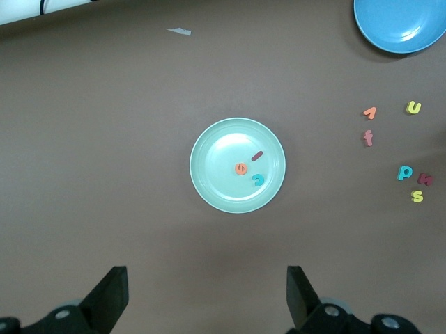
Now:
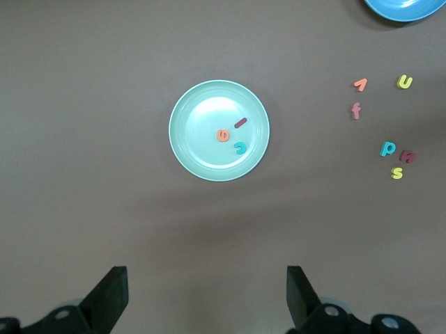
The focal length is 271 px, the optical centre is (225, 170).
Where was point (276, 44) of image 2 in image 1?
[286, 82]
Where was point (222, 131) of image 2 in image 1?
[240, 165]
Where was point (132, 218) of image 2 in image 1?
[156, 253]
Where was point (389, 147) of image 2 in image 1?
[406, 170]
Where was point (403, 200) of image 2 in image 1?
[427, 224]
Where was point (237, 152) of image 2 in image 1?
[255, 184]
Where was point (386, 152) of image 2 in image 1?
[403, 175]
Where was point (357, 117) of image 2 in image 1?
[370, 143]
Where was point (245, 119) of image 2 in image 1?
[261, 152]
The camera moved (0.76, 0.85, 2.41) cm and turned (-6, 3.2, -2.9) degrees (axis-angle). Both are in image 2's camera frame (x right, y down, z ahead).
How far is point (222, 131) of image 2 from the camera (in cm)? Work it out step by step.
Same point in image 1: (240, 165)
Lens distortion: small
With the camera's turn undone = (240, 165) rotated by (6, -3.2, 2.9) degrees = (226, 137)
Disparity in y = 137 − 131 = 6 px, too small to triangulate
Estimated depth ≈ 54.5 cm
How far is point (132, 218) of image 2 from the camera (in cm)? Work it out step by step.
Same point in image 1: (156, 253)
Lens distortion: small
With the camera's turn undone = (156, 253) rotated by (6, -3.2, 2.9) degrees = (138, 220)
Disparity in x = 138 − 132 = 6 px, too small to triangulate
Estimated depth ≈ 58.0 cm
